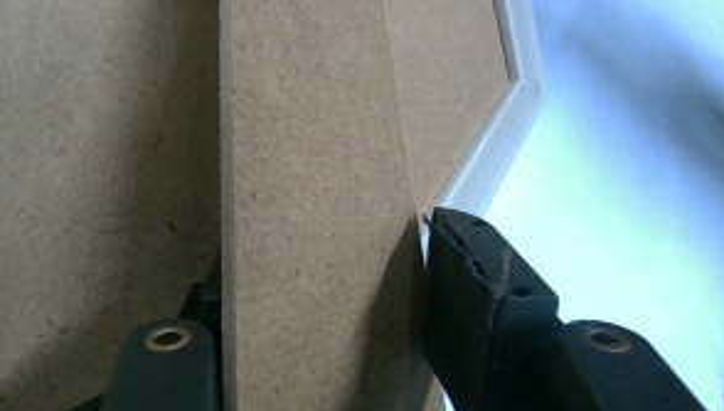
hey which is further back, the surface at (570, 259) or the surface at (693, 72)
A. the surface at (693, 72) B. the surface at (570, 259)

A

Which is nearer to us in this shot, the surface at (592, 99) or the surface at (245, 104)?
A. the surface at (592, 99) B. the surface at (245, 104)

B

Estimate, in the real 3D scene, the distance from the surface at (570, 259) to the surface at (279, 151).
A. 28.1cm B. 17.0cm C. 10.2cm D. 6.2cm

B

Distance of the surface at (646, 33) from the lens?
A. 33.3cm B. 19.0cm

A

Estimate the camera's range to the surface at (449, 284).
A. 2.0cm B. 20.1cm C. 9.3cm D. 4.3cm

C

What's the depth of the surface at (279, 151) in this frame?
A. 19.6cm B. 84.2cm C. 40.6cm D. 9.5cm

D

